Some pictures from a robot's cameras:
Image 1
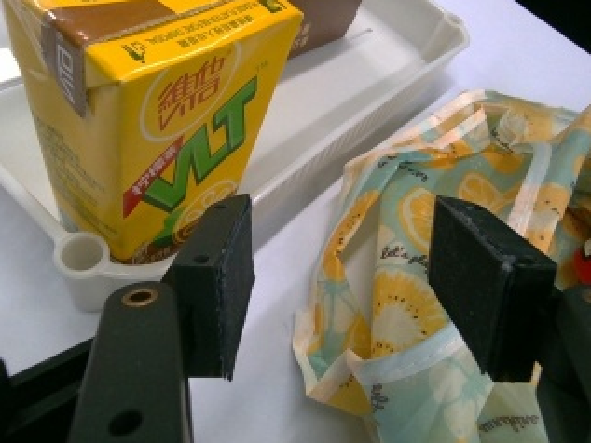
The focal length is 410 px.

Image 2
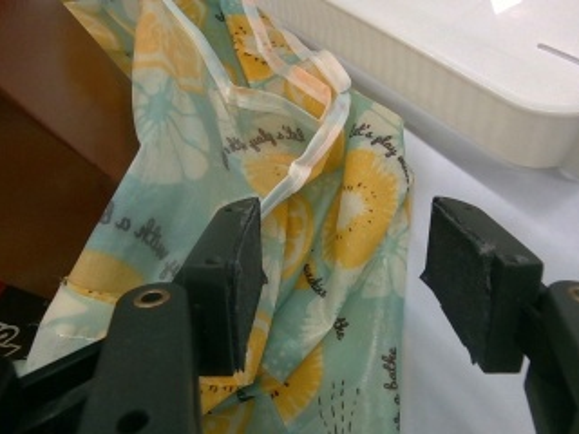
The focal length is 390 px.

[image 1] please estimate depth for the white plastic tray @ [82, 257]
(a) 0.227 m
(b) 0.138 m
(b)

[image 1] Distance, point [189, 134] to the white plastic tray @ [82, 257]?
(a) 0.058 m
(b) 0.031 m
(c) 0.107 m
(a)

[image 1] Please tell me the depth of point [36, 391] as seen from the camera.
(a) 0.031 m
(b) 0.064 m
(b)

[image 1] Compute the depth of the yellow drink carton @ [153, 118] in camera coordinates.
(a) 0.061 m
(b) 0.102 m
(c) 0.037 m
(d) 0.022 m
(b)

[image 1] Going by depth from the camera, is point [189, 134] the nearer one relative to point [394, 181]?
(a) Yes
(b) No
(a)

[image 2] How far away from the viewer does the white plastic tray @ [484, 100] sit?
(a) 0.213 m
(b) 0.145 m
(b)

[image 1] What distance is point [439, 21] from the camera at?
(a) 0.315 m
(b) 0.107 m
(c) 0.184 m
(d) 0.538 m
(a)

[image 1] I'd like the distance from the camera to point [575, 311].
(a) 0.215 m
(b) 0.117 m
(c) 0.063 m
(c)

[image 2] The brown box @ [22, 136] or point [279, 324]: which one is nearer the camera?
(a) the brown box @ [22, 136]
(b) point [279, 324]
(a)

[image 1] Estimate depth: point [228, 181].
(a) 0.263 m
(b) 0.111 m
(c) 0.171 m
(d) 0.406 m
(c)

